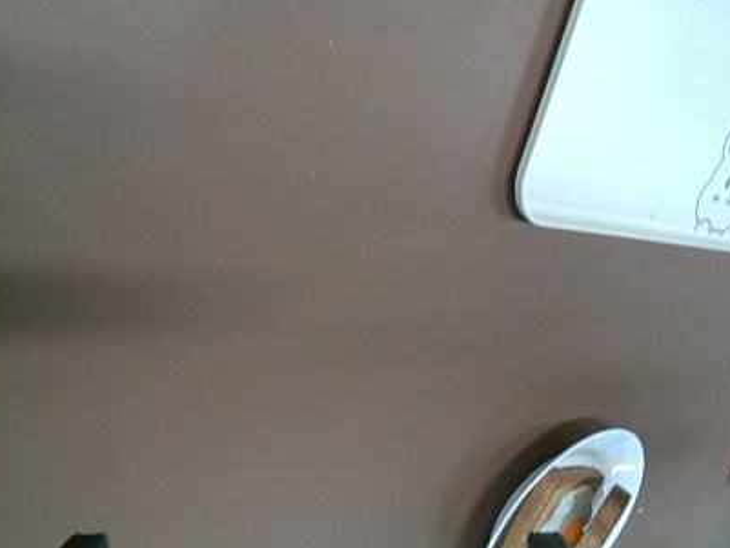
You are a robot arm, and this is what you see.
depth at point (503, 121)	439 mm
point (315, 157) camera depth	369 mm
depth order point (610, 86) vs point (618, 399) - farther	point (618, 399)
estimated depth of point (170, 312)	354 mm
